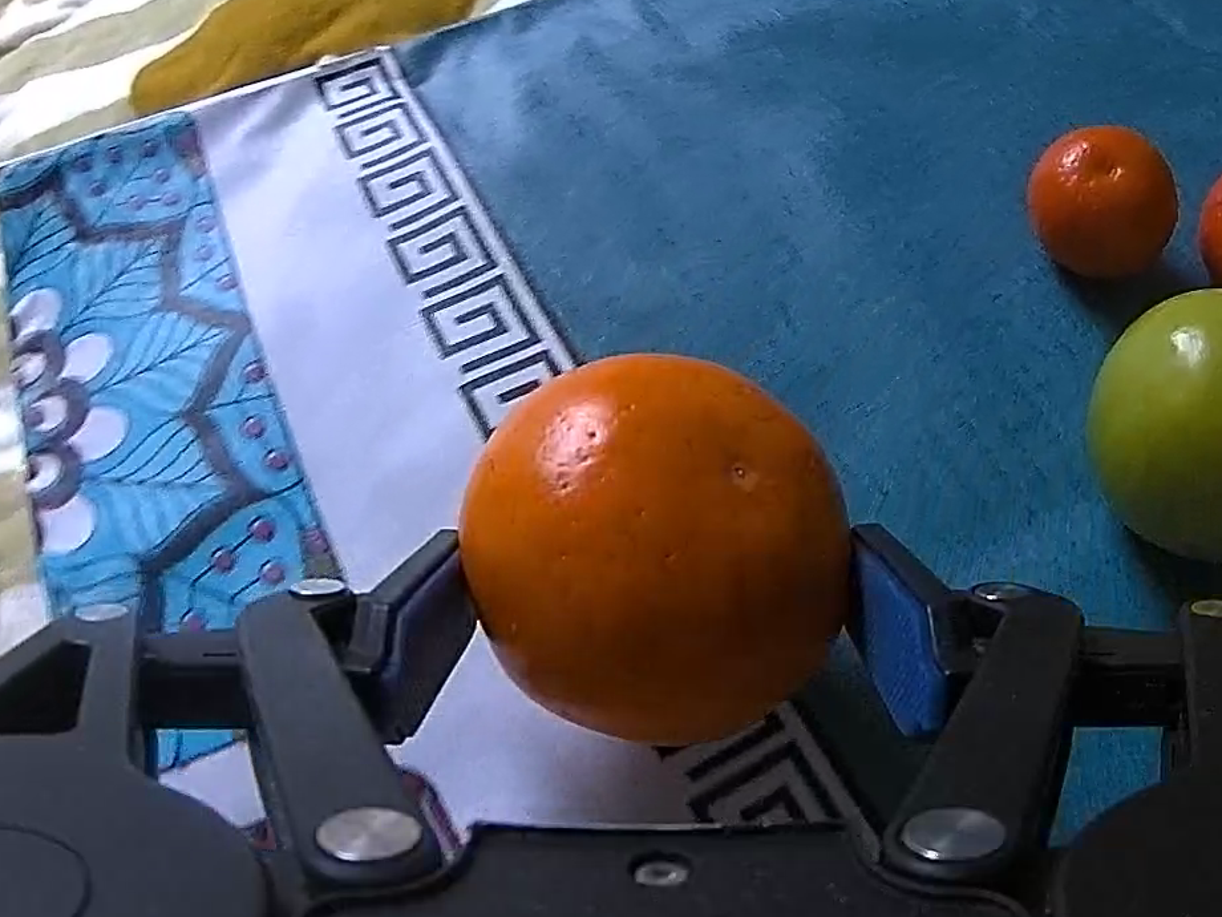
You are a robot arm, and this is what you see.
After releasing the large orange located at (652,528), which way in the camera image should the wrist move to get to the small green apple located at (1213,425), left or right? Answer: Right.
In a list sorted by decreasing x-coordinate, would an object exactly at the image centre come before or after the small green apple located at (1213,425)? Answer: After.
